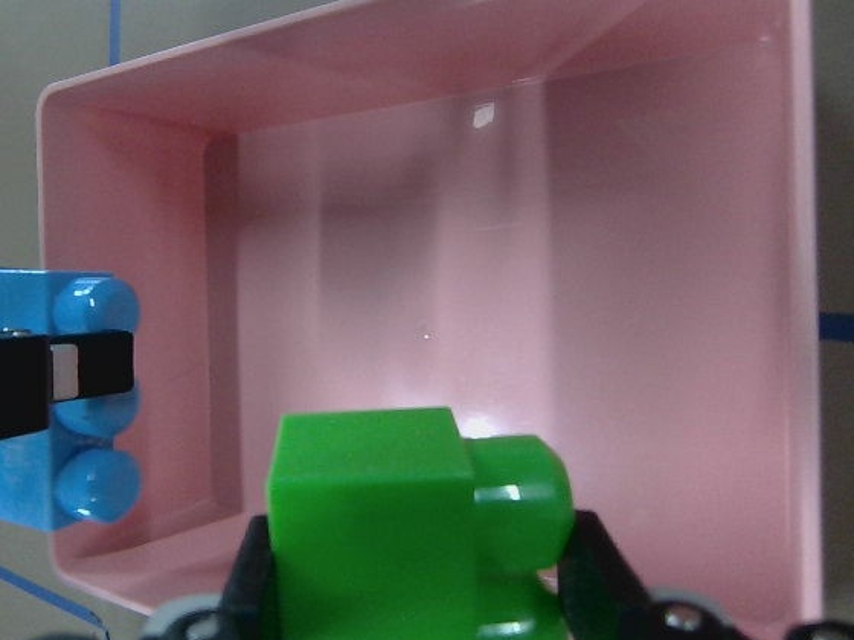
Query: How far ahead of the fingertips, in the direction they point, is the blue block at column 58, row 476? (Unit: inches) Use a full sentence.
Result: In the pointing direction, the distance still to close between the jaws and the blue block at column 58, row 476 is 3.8 inches.
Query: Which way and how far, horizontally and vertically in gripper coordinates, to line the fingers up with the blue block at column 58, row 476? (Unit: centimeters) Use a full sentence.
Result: To line the gripper up with the blue block at column 58, row 476 in its own frame, it should move 12.5 centimeters left and 2.0 centimeters down.
